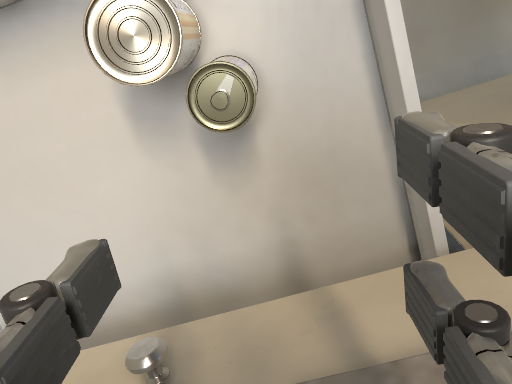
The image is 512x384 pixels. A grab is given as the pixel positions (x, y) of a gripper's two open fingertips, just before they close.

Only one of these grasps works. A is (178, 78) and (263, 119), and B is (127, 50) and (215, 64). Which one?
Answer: A

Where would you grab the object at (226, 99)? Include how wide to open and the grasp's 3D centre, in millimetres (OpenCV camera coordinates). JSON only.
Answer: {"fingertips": [[186, 65], [261, 119]], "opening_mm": 79, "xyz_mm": [-27, -86, 378]}

